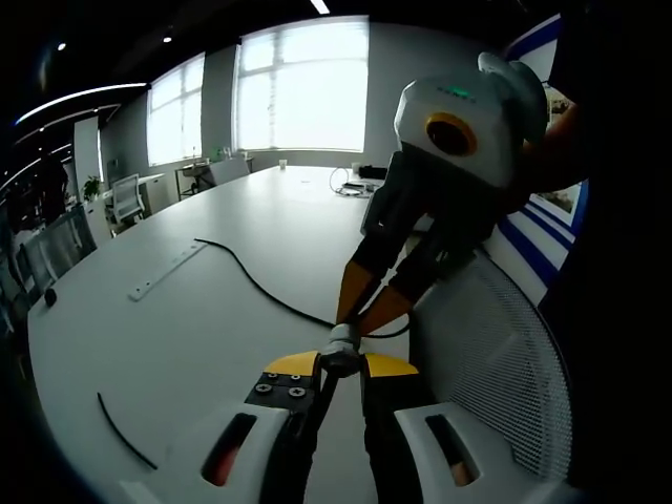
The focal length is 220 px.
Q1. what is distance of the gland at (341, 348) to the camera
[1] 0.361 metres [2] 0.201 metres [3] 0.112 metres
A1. [3]

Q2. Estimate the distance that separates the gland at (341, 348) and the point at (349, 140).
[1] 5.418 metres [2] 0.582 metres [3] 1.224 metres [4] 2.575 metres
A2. [4]

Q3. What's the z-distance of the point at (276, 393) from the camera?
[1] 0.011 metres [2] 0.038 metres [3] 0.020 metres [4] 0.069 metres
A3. [4]

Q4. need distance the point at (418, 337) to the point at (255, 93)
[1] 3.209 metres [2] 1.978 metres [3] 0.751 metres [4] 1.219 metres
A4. [1]

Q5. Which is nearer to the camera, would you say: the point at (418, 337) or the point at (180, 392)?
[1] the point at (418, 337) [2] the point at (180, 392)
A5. [2]

